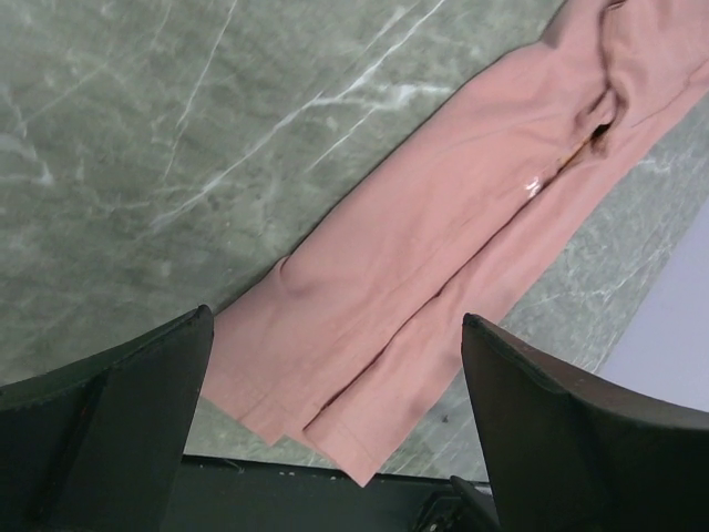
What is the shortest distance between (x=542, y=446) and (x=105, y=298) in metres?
0.197

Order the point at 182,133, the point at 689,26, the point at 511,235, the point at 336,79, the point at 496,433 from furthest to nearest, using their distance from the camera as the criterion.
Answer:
the point at 689,26
the point at 511,235
the point at 336,79
the point at 182,133
the point at 496,433

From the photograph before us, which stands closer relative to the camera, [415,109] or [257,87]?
[257,87]

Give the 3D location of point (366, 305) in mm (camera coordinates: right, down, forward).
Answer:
(10, 27, 316)

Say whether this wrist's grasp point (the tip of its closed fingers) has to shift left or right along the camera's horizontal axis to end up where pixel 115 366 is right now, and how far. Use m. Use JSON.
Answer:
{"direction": "left", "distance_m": 0.045}

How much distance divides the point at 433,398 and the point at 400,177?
0.231m

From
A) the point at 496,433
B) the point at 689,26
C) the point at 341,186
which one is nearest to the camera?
the point at 496,433

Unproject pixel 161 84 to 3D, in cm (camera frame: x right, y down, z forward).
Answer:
(-8.2, -7.9, 18.5)

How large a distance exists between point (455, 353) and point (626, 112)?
27.3 cm

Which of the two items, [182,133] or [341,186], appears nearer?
[182,133]

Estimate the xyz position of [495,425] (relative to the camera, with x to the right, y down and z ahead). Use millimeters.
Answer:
(37, 41, 112)

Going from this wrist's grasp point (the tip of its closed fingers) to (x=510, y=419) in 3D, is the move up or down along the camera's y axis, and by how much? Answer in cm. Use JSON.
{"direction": "down", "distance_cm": 1.8}

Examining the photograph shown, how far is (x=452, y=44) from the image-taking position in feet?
0.897

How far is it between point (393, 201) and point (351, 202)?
3.5 centimetres

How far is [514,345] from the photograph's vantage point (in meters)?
0.111

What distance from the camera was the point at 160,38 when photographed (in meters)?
0.178

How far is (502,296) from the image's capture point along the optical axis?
42.6 cm

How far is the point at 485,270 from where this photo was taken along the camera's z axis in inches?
15.30

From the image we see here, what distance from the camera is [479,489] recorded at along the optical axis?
0.596m

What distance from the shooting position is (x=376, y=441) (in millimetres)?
390

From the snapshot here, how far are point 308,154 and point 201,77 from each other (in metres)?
0.069

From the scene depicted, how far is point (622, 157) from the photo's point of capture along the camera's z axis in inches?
18.05

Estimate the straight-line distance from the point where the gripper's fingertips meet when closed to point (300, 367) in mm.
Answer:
156

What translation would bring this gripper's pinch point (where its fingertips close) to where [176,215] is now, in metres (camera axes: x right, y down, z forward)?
(-0.080, -0.044, 0.061)

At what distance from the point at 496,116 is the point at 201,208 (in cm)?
22.2

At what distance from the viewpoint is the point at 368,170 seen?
272 millimetres

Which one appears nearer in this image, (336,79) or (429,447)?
(336,79)
